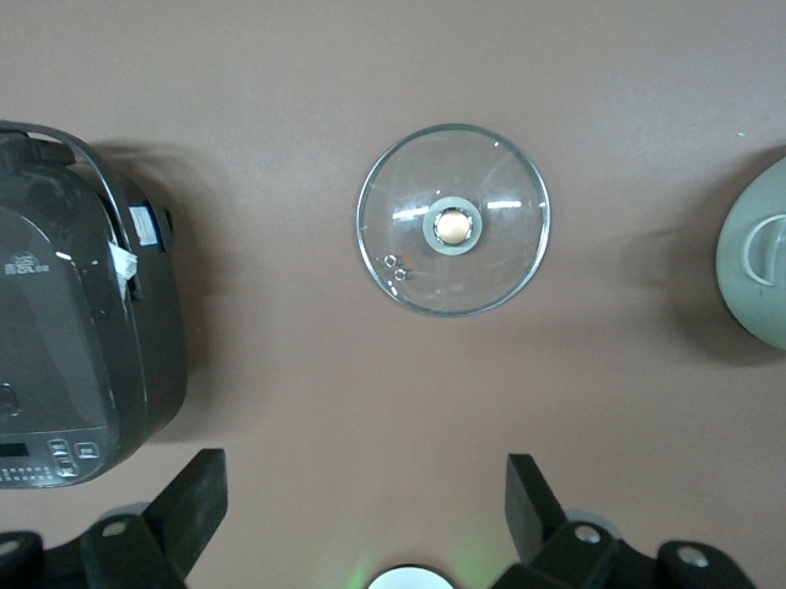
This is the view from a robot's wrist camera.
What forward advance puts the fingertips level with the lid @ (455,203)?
416 mm.
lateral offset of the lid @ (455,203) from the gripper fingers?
Right: 79 mm.
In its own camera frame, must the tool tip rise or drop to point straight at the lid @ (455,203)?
Up.
